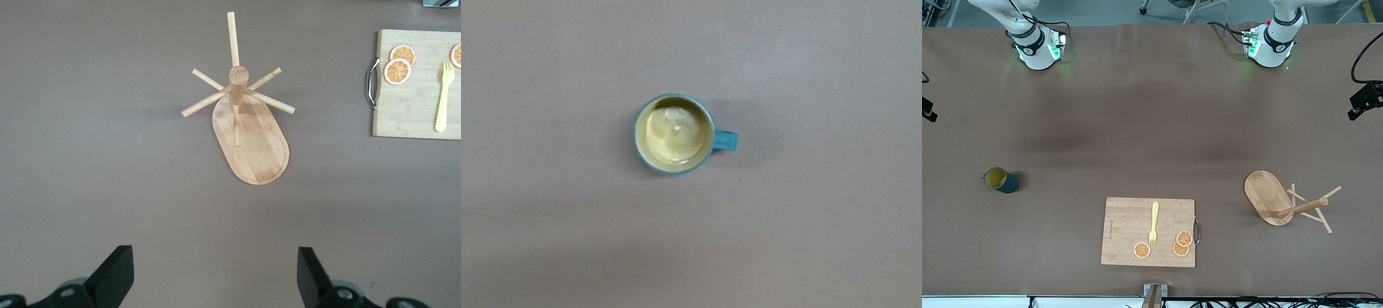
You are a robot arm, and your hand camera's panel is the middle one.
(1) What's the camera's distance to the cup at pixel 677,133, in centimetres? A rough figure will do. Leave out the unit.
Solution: 57
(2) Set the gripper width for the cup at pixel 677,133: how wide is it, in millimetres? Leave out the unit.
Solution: 92
